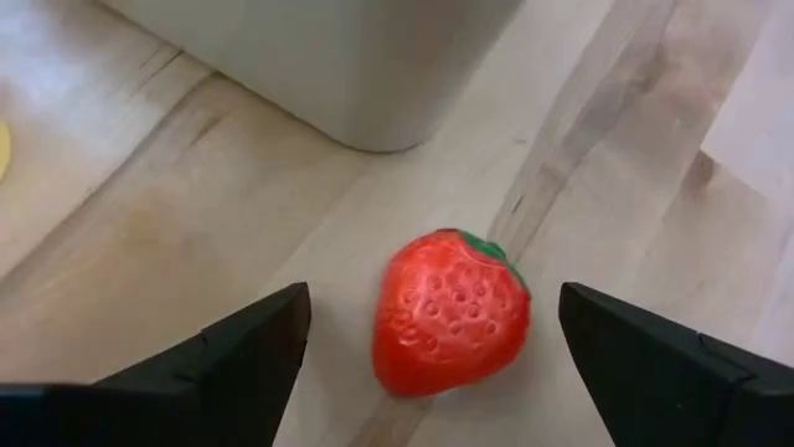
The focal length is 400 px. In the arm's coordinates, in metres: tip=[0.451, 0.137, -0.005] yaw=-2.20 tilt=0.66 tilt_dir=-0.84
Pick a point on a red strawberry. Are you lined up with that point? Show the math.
Red strawberry: at (449, 309)
Going straight down, the gripper lands at: (437, 297)
Offset right in the image ~ -0.001 m
Offset up in the image ~ -0.006 m
Image right, in the arm's axes = (cos(yaw), sin(yaw)) = (cos(-2.20), sin(-2.20)) = (-0.589, -0.808)
Image up, in the arm's axes = (-sin(yaw), cos(yaw)) = (0.808, -0.589)
Move = offset right * image right + offset up * image up = -0.001 * (-0.589, -0.808) + (-0.006) * (0.808, -0.589) = (-0.004, 0.004) m
Goal = tip + move = (0.451, 0.137) + (-0.004, 0.004) = (0.447, 0.141) m
Length of the move = sqrt((-0.004)**2 + 0.004**2) = 0.006 m
Lined up (within 0.02 m)? 0.006 < 0.02, so yes
